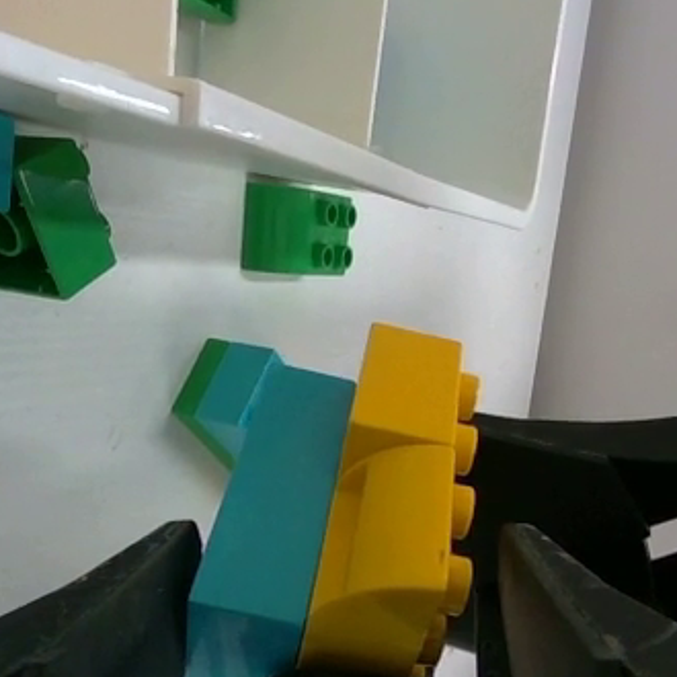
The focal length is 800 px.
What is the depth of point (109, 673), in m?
0.10
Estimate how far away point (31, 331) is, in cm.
21.6
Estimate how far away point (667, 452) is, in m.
0.19
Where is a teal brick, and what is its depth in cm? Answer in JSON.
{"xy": [269, 540], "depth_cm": 13.7}
